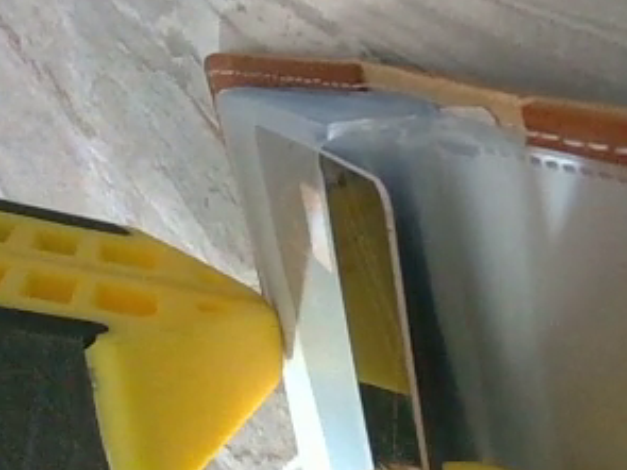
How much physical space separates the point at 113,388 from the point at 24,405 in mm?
13

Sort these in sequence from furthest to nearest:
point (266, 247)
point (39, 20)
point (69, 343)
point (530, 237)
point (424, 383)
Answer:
point (39, 20), point (266, 247), point (69, 343), point (424, 383), point (530, 237)

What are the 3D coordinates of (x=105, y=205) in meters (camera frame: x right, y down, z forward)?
(-0.064, -0.010, 0.266)

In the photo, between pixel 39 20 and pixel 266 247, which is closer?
pixel 266 247

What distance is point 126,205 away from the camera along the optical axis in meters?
0.250

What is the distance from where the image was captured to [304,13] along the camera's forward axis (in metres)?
0.132

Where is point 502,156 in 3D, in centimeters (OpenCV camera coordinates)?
(1.9, -0.8, 8.2)

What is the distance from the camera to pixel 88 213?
286mm

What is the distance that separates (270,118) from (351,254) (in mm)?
27

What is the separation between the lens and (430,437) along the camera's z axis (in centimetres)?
10.3

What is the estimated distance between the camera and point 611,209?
2.79 inches

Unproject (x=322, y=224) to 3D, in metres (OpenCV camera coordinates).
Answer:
(0.001, -0.002, 0.118)

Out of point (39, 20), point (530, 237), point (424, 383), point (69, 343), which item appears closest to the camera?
point (530, 237)

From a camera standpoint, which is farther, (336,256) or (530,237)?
(336,256)

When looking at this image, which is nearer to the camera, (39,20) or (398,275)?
(398,275)

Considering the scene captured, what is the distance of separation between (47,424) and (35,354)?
12 millimetres

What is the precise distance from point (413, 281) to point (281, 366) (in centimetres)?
6.3

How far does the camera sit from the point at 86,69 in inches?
9.13

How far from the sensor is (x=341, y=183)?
0.108 meters

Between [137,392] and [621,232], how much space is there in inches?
3.32

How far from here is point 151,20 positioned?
0.183 m

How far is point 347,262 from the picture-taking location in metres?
0.113

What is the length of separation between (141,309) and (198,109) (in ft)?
0.172
